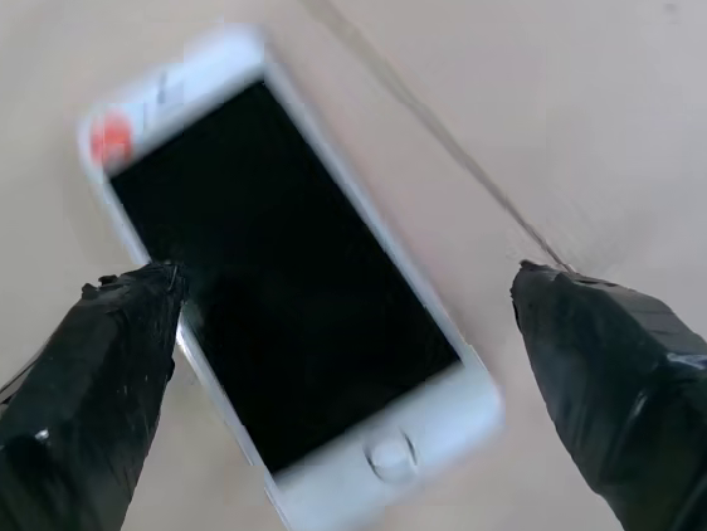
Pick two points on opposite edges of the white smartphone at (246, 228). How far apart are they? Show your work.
True span ≈ 12.0 cm
Endpoints: (148, 75), (412, 487)
Apparent span = √((412 − 148)² + (487 − 75)²) = 489 px
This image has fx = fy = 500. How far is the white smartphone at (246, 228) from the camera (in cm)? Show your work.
Depth = focal length × true span / apparent span = 500 × 12.0 / 489 = 12.3 cm
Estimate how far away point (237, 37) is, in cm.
13.5
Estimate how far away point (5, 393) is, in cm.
6.2
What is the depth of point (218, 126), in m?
0.129
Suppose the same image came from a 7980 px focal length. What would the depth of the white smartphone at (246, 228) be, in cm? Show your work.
Depth = focal length × true span / apparent span = 7980 × 12.0 / 489 = 195.8 cm
